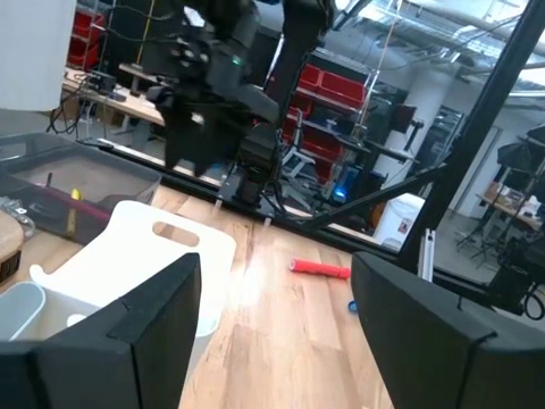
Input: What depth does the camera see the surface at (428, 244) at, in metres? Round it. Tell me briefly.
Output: The surface at (428, 244) sits 0.75 metres from the camera.
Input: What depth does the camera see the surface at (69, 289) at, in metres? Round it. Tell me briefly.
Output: The surface at (69, 289) sits 0.25 metres from the camera.
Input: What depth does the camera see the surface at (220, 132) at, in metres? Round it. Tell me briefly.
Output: The surface at (220, 132) sits 0.41 metres from the camera.
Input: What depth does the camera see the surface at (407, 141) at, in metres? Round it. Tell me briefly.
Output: The surface at (407, 141) sits 4.18 metres from the camera.
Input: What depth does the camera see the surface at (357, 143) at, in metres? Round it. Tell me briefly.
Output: The surface at (357, 143) sits 4.14 metres from the camera.
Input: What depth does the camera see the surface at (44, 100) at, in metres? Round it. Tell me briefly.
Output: The surface at (44, 100) sits 0.28 metres from the camera.
